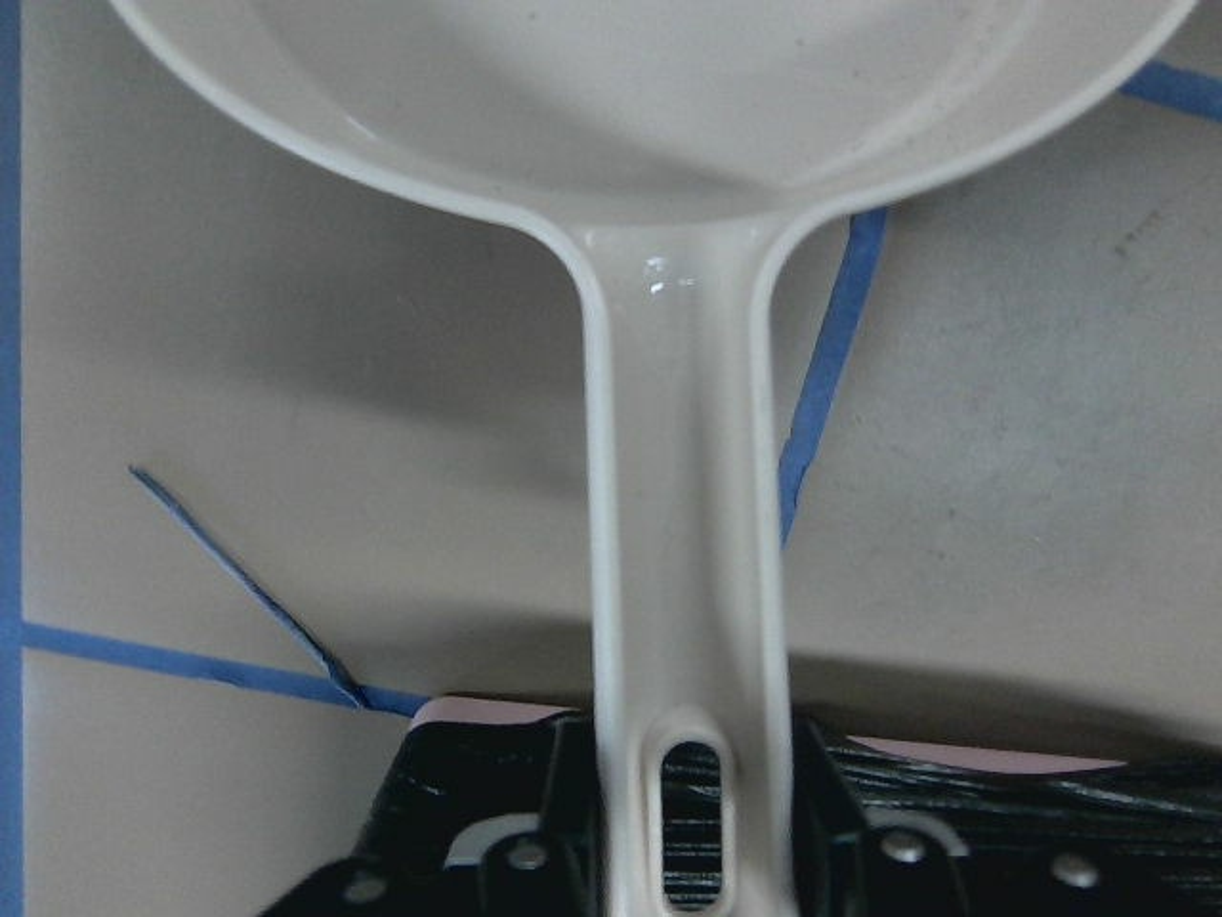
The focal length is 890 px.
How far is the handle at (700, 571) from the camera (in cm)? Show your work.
Actual span ≈ 3.1 cm
Edge pixels: (595, 574), (778, 569)
Span in the image = √((778 - 595)² + (574 - 569)²) = 183 px
Distance from the camera = focal length · actual span / span in the image = 890 · 3.1 / 183 = 15.1 cm
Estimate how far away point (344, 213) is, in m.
0.246
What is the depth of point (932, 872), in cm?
10.3
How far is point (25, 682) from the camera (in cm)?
29.4
